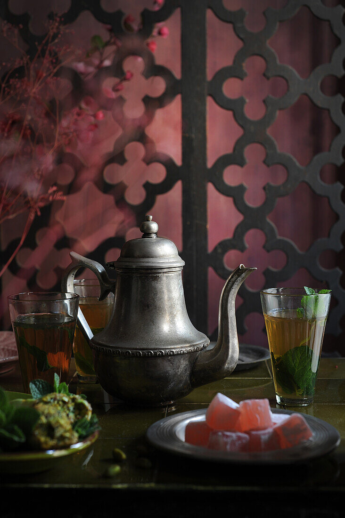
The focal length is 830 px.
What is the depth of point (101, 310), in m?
0.92
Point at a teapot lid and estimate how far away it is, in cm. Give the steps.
Location: (148, 250)
Opposite edges: (107, 263), (176, 248)
Span in pixels = √((176 − 107)² + (263 − 248)²) = 71 px
Physical span ≈ 7.0 cm
Depth = focal length × physical span ÷ span in pixels = 830 × 7.0 ÷ 71 = 81.8 cm
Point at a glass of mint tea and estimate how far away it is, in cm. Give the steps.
Location: (295, 340)
Opposite edges: (294, 405), (295, 288)
Span in pixels = √((295 − 294)² + (405 − 288)²) = 117 px
Physical span ≈ 11.6 cm
Depth = focal length × physical span ÷ span in pixels = 830 × 11.6 ÷ 117 = 82.3 cm
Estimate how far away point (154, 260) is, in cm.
81.0
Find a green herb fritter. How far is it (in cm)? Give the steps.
Location: (58, 420)
Opposite edges: (36, 447), (78, 395)
Span in pixels = √((78 − 36)² + (447 − 395)²) = 67 px
Physical span ≈ 5.4 cm
Depth = focal length × physical span ÷ span in pixels = 830 × 5.4 ÷ 67 = 66.9 cm
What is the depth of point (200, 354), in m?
0.81
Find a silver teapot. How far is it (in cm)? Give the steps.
Location: (155, 324)
Opposite edges: (122, 248), (186, 394)
Span in pixels = √((186 − 122)² + (394 − 248)²) = 159 px
Physical span ≈ 15.6 cm
Depth = focal length × physical span ÷ span in pixels = 830 × 15.6 ÷ 159 = 81.4 cm
